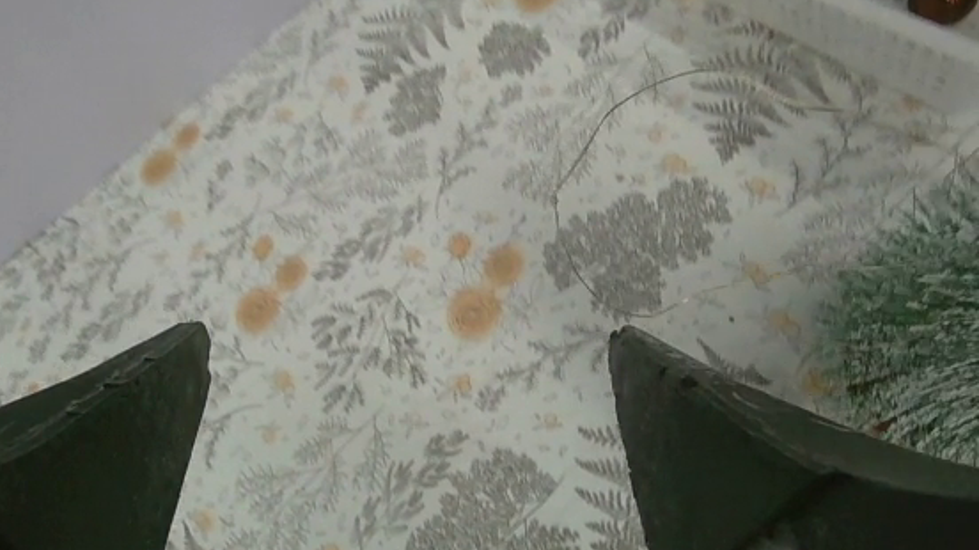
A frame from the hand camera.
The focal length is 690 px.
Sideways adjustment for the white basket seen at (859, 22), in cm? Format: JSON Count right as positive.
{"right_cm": 26.6}

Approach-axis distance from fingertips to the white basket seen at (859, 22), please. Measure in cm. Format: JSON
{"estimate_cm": 28.7}

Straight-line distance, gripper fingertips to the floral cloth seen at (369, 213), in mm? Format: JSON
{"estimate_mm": 419}

